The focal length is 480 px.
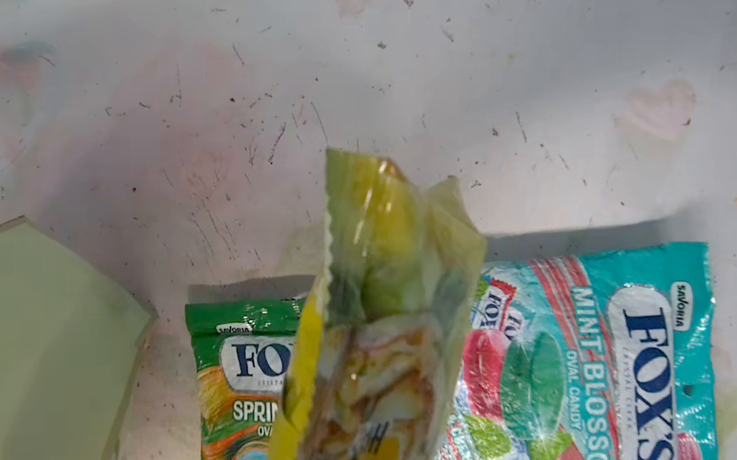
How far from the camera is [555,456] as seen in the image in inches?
10.46

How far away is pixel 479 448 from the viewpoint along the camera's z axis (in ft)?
0.87

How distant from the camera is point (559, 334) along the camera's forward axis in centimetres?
27.1

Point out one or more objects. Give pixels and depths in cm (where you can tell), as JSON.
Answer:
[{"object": "yellow-green packet", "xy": [382, 348]}, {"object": "table", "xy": [329, 16], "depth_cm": 33.8}]

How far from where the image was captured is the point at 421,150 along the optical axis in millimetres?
321

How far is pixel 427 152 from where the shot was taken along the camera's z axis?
321mm

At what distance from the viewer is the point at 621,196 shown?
0.31m

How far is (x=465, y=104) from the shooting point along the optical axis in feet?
1.06

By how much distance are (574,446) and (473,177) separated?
0.485 ft

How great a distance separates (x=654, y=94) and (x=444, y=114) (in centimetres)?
11.6

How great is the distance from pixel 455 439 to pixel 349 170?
0.728 ft

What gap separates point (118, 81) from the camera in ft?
1.13

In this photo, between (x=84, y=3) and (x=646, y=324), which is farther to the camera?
(x=84, y=3)

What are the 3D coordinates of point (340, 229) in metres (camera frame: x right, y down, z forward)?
(-0.005, 0.000, 0.081)

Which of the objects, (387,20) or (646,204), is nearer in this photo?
(646,204)

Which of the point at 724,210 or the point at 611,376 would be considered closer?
the point at 611,376

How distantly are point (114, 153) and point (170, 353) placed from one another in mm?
147

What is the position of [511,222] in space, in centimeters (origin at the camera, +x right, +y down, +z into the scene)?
(8.3, -0.4, 31.3)
